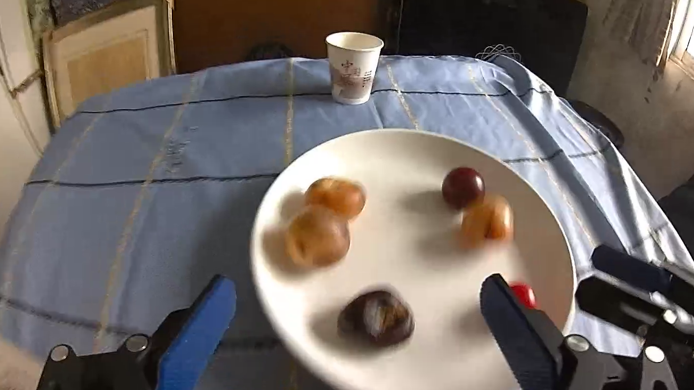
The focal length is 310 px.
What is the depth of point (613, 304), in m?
0.10
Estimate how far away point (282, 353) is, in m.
0.19
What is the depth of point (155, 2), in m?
0.80
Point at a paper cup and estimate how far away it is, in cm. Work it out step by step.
Pixel: (353, 69)
Endpoints: (329, 68), (377, 68)
Span in pixels = 377 - 329 = 48 px
True span ~ 6.1 cm
Distance = focal length * true span / span in pixels = 310 * 6.1 / 48 = 39.4 cm
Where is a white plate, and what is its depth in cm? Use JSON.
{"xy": [311, 367], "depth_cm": 15.0}
